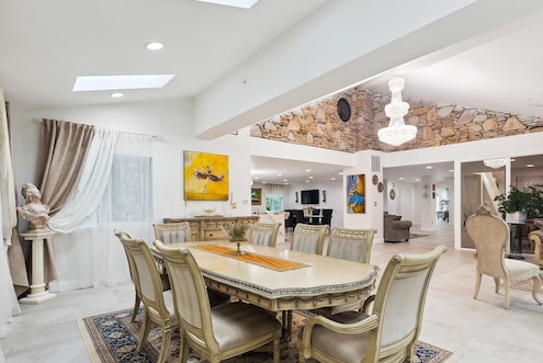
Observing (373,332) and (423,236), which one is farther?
(423,236)

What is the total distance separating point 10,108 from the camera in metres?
4.13

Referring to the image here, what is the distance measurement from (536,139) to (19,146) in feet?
29.5

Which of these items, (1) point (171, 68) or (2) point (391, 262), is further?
(1) point (171, 68)

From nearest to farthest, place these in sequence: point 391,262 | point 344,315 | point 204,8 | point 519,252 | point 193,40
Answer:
point 391,262
point 344,315
point 204,8
point 193,40
point 519,252

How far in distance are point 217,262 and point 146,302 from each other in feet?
2.00

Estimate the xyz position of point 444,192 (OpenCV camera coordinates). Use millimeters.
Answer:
(8277, 546, 14248)

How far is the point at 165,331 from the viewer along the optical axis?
2.20 metres

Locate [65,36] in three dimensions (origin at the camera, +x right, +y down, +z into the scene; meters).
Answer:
(-1.57, -1.10, 2.53)

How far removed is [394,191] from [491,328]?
10.2 metres

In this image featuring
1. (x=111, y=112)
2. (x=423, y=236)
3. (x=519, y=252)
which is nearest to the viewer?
(x=111, y=112)

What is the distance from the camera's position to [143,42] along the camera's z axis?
288cm

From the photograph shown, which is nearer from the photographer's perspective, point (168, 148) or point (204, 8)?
point (204, 8)

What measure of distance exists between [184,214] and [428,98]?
6381 millimetres

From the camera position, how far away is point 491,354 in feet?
7.42

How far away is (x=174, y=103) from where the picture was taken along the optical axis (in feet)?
17.7

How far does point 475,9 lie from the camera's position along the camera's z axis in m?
1.74

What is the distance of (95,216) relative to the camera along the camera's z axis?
4.59m

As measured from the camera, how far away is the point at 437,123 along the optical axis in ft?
26.1

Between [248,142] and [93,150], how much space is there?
2810 millimetres

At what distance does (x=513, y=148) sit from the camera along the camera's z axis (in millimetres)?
6488

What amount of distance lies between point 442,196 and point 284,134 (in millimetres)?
10727

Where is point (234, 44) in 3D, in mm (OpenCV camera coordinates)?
(-369, -1393, 3283)
